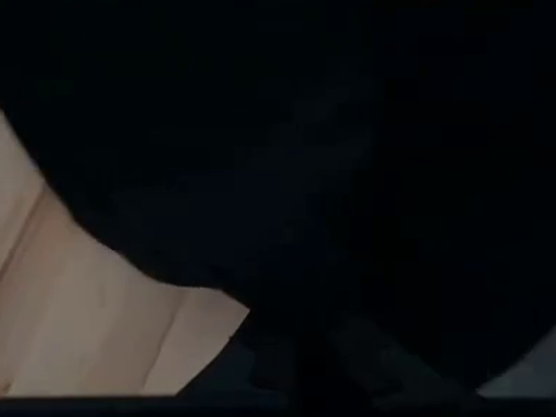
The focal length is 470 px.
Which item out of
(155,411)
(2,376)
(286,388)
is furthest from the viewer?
(2,376)

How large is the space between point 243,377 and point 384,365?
0.86 inches

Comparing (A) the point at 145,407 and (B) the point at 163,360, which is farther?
(B) the point at 163,360

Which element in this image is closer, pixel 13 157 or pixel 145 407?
pixel 145 407

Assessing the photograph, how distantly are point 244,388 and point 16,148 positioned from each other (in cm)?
36.6

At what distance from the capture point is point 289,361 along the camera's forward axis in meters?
0.067

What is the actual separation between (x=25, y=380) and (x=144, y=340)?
0.309ft

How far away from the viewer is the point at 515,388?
3.877ft

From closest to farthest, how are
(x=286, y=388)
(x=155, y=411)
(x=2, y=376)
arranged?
(x=155, y=411) → (x=286, y=388) → (x=2, y=376)

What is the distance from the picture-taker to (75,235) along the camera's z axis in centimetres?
35.3

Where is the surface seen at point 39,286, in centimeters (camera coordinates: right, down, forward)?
(-18.3, 6.0, 34.6)

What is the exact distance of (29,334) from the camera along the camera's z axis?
34.1 cm

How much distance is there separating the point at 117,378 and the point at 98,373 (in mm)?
15

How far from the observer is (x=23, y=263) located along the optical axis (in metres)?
0.348

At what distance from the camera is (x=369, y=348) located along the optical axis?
0.072 m

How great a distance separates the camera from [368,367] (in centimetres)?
7.0

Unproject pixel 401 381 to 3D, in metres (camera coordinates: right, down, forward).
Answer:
(0.017, 0.024, 0.064)

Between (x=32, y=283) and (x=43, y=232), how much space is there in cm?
4.0

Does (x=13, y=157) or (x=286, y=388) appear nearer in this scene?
(x=286, y=388)

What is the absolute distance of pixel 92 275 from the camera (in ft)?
1.149

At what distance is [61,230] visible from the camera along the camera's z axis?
353mm

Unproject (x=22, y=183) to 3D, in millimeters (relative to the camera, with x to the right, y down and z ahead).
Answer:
(-200, -20, 355)

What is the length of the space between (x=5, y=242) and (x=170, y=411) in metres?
0.374
